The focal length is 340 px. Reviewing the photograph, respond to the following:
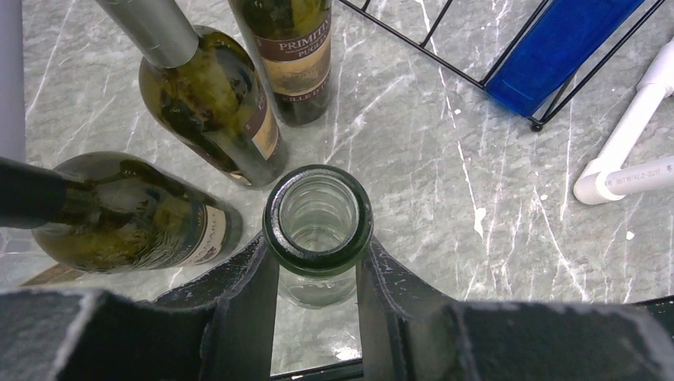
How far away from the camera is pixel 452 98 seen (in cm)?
41.9

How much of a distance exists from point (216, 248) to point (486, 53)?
1.292ft

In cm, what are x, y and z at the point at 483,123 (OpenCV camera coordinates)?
(17.9, -8.4, 41.5)

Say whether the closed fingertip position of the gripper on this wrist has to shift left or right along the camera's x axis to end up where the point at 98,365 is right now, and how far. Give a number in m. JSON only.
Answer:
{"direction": "left", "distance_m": 0.020}

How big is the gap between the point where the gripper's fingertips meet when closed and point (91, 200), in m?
0.120

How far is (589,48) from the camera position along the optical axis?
0.325 m

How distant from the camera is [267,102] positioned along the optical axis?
0.855 feet

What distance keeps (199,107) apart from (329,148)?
0.215m

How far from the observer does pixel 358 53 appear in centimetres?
42.8

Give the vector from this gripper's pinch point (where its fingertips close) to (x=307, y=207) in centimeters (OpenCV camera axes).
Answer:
(-0.6, -1.1, -0.7)

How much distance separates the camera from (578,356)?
3.1 cm

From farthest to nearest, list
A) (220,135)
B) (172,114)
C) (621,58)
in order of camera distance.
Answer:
(621,58) > (220,135) > (172,114)

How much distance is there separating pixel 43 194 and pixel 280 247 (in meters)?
0.112

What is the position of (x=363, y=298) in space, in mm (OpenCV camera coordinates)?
(9, 35, 114)

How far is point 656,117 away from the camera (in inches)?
16.59

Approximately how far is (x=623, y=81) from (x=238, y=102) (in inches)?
19.02

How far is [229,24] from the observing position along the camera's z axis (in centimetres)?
43.1

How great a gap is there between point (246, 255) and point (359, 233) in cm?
4.2

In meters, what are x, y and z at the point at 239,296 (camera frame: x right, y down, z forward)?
(-0.021, 0.023, 0.076)

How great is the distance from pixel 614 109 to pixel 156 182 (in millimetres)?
513

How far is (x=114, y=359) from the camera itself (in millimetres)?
39

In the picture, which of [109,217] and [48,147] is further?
[48,147]

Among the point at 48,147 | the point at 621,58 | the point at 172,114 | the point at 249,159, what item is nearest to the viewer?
the point at 172,114

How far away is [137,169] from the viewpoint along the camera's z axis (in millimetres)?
200

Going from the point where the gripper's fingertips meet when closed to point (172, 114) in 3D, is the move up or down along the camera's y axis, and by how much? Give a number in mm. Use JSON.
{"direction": "up", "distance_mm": 64}

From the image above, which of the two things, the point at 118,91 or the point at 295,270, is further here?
the point at 118,91

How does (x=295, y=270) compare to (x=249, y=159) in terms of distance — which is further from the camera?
(x=249, y=159)
